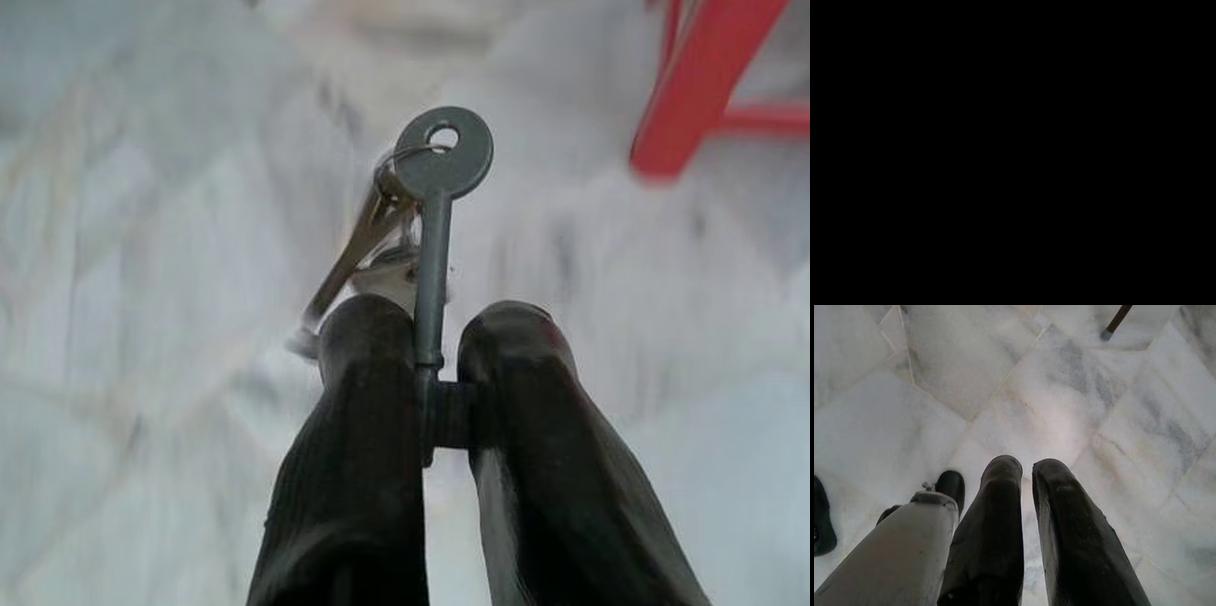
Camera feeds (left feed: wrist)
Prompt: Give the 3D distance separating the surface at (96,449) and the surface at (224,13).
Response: 80.5cm

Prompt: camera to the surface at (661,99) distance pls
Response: 65.1cm

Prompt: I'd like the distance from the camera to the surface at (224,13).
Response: 103.4cm

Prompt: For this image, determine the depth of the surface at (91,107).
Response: 104.3cm

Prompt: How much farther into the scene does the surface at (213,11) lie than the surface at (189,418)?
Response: 23.1cm

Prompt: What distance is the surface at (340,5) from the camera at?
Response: 97.1cm

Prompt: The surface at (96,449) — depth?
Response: 83.4cm

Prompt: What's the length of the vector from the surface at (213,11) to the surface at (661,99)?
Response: 83.4cm

